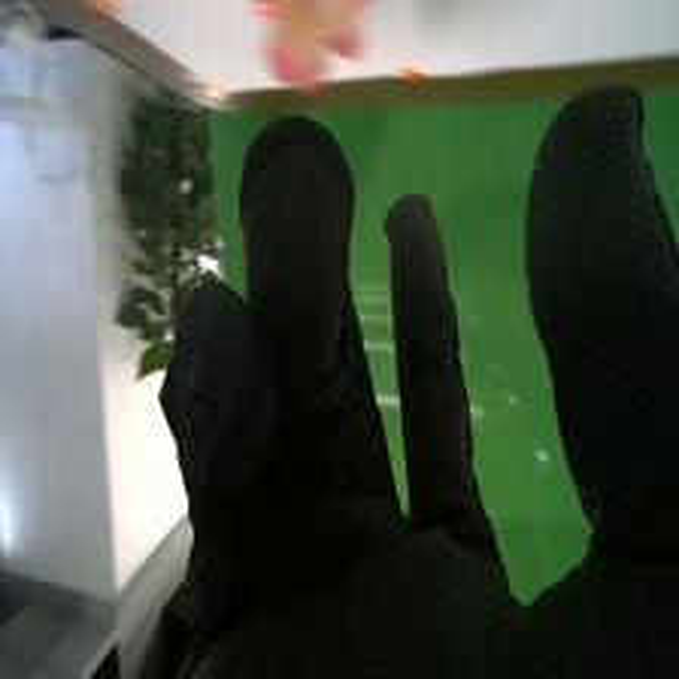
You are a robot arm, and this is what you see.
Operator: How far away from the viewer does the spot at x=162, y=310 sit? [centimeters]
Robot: I'd say 265.6 cm.
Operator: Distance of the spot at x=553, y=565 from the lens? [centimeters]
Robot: Depth: 114.2 cm.
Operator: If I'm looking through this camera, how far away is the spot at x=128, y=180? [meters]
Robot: Depth: 2.460 m.
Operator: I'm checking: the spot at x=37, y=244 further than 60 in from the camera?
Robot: Yep
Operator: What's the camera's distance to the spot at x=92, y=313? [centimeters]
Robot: 241.7 cm or so.
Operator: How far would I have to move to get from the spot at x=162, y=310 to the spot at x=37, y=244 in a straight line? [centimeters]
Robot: The distance is about 82.1 cm.
